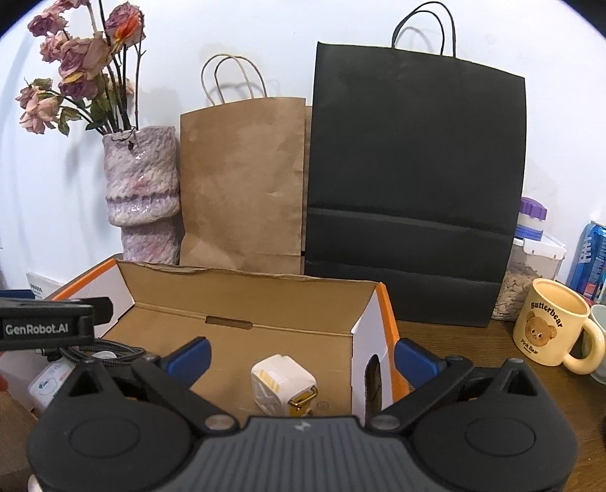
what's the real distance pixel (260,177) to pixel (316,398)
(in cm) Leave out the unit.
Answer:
27.4
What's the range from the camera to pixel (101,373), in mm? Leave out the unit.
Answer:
67
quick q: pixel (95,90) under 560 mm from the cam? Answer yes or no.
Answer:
yes
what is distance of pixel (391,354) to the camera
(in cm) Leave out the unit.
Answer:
18.1
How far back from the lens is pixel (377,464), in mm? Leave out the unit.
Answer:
43
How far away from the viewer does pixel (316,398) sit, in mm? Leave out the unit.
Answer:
226
